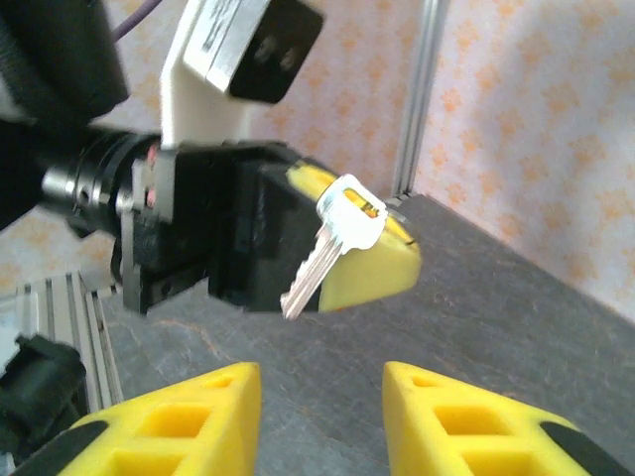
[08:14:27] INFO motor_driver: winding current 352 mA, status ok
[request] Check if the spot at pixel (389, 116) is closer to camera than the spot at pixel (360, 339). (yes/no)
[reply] No.
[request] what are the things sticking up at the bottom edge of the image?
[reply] they're the two yellow fingers of a gripper.
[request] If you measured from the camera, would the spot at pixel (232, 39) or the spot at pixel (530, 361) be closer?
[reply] spot at pixel (232, 39)
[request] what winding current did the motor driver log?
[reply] 352 mA
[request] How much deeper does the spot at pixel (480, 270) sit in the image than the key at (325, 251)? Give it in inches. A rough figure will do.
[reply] 22
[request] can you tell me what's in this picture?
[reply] a black robot gripper with yellow fingertips holds a silver key over a dark grey surface, with two yellow fingers in the foreground and floral-patterned walls behind.
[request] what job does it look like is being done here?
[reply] it looks like a key is being handed from one robot gripper to another.
